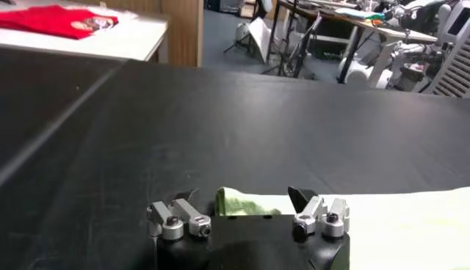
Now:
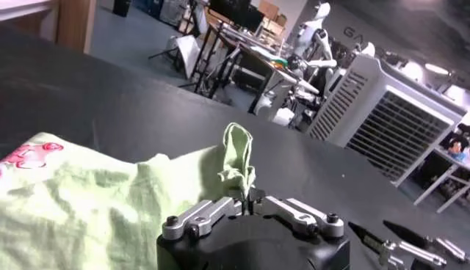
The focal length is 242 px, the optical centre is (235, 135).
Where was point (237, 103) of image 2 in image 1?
[321, 75]
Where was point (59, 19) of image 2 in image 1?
[170, 43]
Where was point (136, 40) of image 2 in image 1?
[208, 39]
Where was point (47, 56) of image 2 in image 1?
[209, 85]
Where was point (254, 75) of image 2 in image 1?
[334, 40]
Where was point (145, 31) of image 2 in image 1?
[212, 28]
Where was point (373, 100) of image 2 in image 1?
out of view
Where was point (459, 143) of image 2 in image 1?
out of view
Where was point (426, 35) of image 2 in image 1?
out of view
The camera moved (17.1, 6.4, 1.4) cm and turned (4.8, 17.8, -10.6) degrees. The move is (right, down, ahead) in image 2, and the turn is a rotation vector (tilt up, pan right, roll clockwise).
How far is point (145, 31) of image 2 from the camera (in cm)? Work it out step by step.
Match in image 1: (212, 28)
Lens distortion: small
Corrected for the turn = (212, 28) rotated by (-4.8, -17.8, 10.6) degrees = (154, 36)
Shift in x = 154 - 145 = 9 px, too small to triangulate
Depth by eye ≈ 421.5 cm
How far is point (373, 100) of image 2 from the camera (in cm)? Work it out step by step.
Match in image 1: out of view, so can't triangulate
Depth by eye ≈ 123.8 cm
